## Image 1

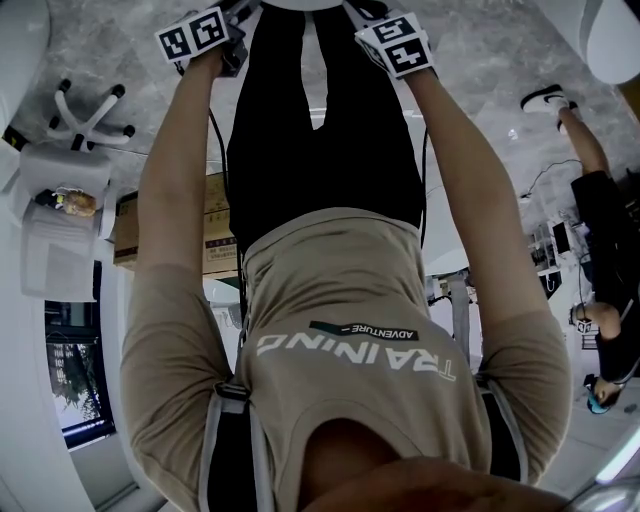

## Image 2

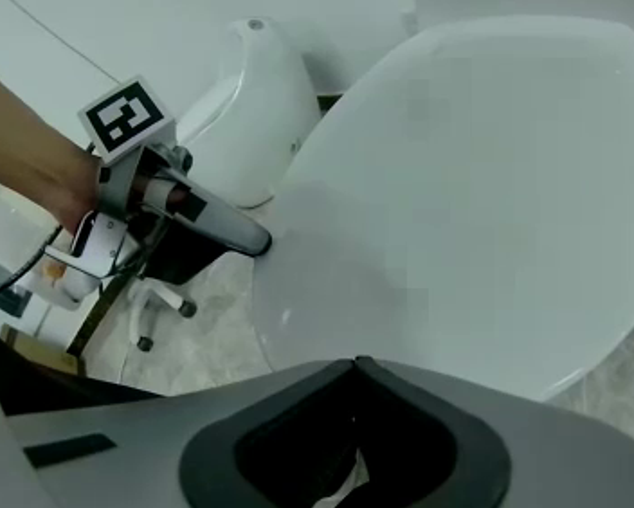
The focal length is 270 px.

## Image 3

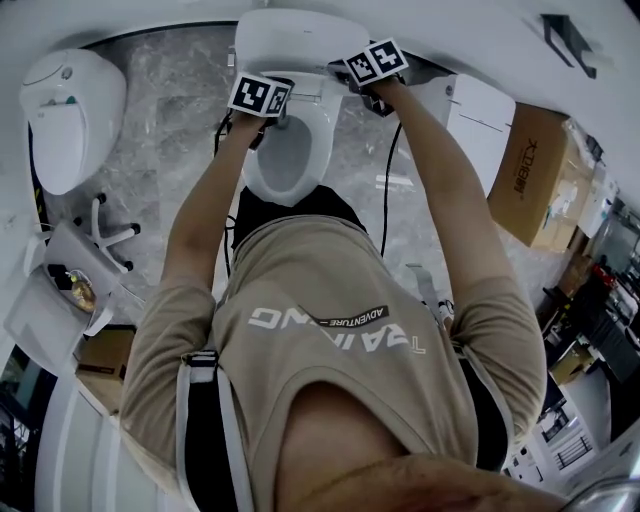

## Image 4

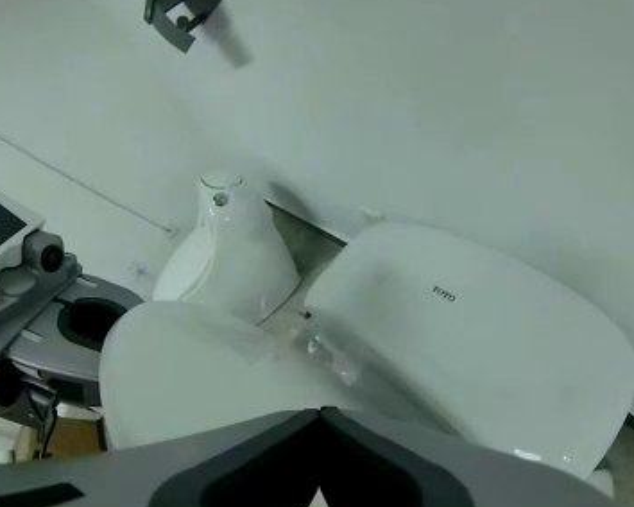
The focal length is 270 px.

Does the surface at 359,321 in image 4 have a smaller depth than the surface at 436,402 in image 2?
Nope.
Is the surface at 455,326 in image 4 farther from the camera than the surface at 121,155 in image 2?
Yep.
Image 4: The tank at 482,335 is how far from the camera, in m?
0.194 m.
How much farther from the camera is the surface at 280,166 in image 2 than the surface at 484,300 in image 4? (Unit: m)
0.852 m.
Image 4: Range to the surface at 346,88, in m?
0.426 m.
